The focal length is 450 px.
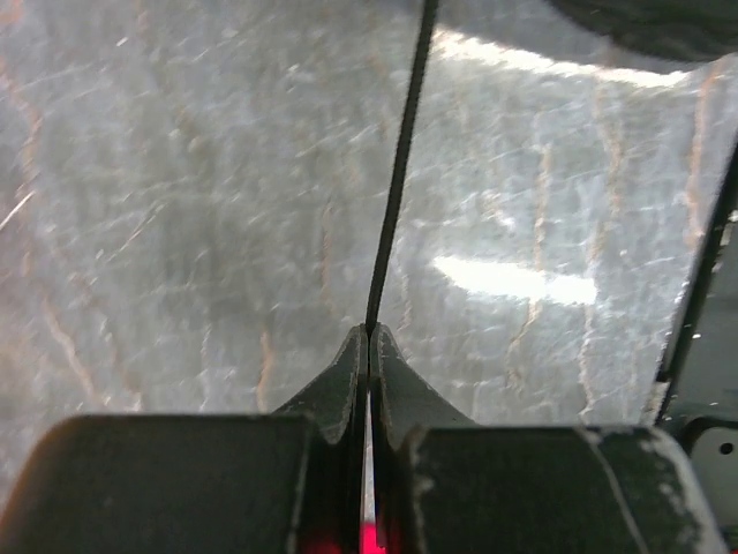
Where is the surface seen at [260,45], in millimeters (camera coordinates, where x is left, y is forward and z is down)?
(46, 179, -93)

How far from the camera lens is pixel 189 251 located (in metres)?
0.201

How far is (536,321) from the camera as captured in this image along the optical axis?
20.3cm

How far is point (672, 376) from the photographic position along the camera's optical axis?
20.7cm

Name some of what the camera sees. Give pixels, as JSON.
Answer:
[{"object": "taut lace", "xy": [398, 173]}]

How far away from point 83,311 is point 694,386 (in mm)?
286

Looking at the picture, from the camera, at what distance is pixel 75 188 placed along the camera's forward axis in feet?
0.642

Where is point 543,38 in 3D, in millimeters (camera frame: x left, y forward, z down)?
(-65, 175, -93)

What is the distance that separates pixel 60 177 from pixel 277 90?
0.338ft

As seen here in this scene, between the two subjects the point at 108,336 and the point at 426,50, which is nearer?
the point at 426,50

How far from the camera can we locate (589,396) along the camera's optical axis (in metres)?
0.211

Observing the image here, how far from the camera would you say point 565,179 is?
0.614 feet

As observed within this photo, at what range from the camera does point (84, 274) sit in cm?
20.5

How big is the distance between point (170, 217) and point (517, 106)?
154mm

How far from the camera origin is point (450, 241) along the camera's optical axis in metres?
0.195

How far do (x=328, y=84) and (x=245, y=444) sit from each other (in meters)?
0.175

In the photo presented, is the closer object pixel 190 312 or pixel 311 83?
pixel 311 83
